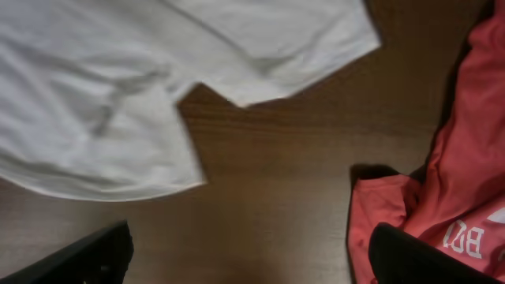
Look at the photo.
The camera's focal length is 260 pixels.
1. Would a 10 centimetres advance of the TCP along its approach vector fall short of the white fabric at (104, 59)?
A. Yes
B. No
A
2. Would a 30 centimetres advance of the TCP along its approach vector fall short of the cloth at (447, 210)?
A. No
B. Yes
A
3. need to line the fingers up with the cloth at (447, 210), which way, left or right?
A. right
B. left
A
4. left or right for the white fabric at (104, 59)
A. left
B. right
A
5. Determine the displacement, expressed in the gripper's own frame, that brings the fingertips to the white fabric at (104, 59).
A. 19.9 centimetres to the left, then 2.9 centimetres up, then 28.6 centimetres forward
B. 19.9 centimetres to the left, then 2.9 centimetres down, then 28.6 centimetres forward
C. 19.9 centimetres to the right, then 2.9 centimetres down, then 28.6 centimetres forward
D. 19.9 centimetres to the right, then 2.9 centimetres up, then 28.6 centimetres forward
A
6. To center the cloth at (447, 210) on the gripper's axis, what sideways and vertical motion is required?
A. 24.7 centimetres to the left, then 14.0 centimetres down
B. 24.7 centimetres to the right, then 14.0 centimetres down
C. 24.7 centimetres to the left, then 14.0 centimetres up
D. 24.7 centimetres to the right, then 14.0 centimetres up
B
